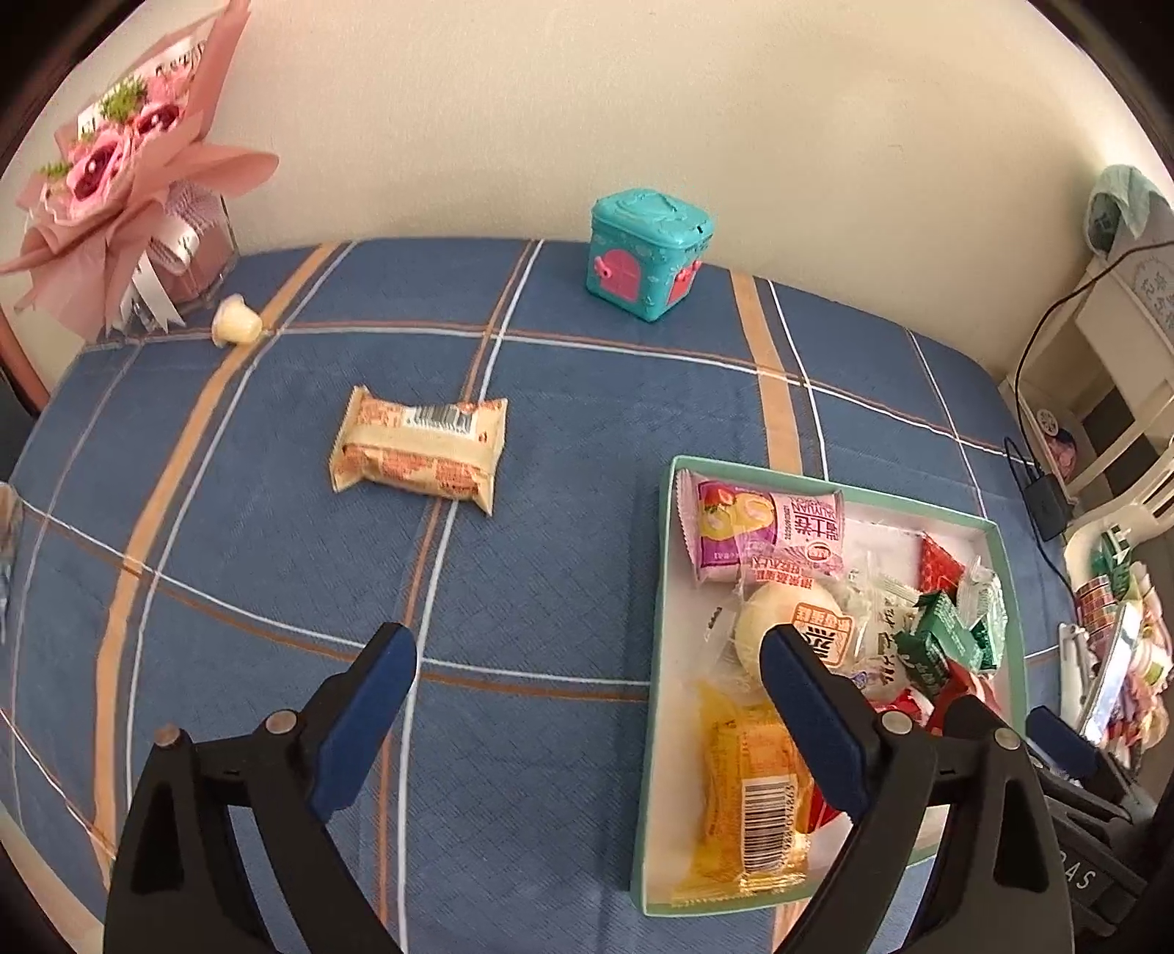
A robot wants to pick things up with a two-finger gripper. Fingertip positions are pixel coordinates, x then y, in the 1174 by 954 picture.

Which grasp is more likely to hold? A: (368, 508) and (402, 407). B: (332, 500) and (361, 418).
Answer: A

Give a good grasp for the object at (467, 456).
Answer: [[389, 505], [394, 398]]

